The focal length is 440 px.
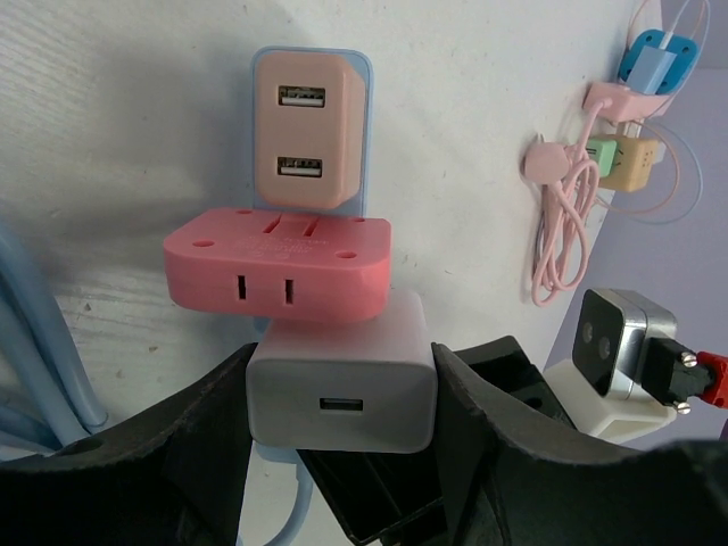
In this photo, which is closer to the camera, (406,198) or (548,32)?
(406,198)

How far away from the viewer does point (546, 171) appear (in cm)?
38.8

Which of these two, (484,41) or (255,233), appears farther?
(484,41)

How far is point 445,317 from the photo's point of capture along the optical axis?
0.376 metres

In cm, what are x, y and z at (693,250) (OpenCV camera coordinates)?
(47.4, -3.8, 64.6)

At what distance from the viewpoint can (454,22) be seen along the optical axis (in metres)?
0.265

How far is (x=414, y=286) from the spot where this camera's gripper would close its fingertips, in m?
0.181

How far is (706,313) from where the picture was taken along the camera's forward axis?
621 millimetres

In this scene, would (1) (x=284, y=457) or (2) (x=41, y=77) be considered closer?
(2) (x=41, y=77)

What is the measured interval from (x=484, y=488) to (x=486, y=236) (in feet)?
1.065

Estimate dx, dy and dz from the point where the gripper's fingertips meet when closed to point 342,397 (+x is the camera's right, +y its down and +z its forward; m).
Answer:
(0.000, 0.008, -0.028)

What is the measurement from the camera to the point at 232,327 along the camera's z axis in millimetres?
213

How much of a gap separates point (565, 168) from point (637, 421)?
0.862 feet

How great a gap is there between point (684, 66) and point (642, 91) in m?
0.058

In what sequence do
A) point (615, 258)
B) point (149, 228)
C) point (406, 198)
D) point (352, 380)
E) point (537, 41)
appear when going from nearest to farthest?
point (352, 380) → point (149, 228) → point (406, 198) → point (537, 41) → point (615, 258)

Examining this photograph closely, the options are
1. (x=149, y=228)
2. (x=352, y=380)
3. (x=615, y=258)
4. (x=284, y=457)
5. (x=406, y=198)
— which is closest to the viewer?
(x=352, y=380)

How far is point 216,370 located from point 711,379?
0.180m

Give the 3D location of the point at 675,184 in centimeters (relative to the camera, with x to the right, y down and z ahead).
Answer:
(42.3, -12.8, 61.1)

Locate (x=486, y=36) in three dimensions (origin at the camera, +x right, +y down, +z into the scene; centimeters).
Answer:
(7.7, -16.0, 29.4)

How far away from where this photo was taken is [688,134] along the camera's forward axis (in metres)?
0.682

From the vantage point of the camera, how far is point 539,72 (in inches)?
14.42

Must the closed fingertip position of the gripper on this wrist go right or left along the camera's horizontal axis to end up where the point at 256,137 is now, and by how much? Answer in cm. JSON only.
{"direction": "left", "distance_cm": 2.5}

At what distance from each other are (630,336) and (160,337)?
0.635 feet

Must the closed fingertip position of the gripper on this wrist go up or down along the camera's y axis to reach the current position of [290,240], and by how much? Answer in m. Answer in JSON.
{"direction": "up", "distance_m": 0.035}

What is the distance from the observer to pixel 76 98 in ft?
0.458

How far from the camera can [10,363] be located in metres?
0.144

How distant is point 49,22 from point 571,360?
9.69 inches
